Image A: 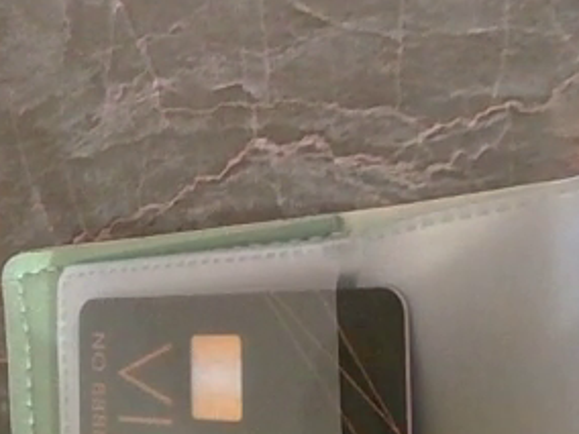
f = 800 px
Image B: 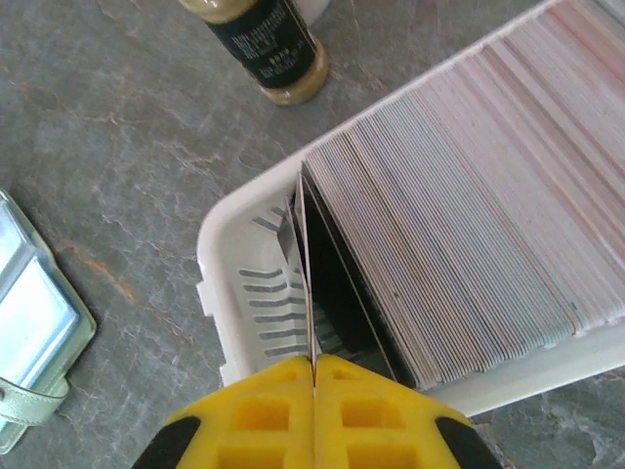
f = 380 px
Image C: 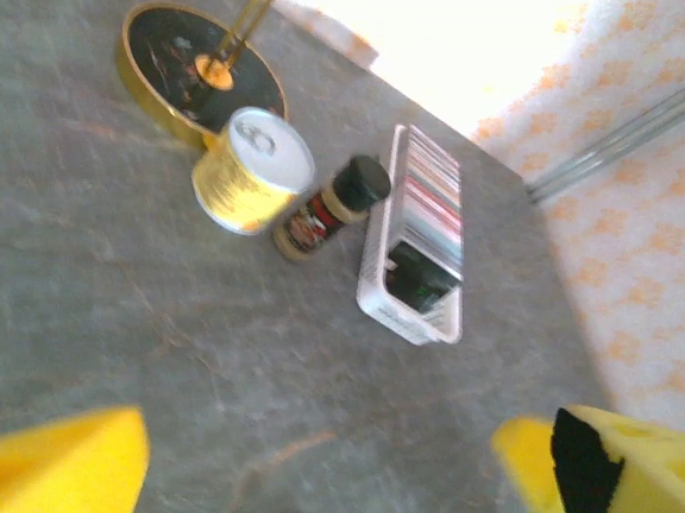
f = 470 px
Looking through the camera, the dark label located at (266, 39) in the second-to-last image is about 16.2 cm away.
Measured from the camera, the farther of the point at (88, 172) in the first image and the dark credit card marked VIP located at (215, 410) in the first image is the point at (88, 172) in the first image.
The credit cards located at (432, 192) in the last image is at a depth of 50.0 cm.
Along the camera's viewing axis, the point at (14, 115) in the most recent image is 29.6 cm out.
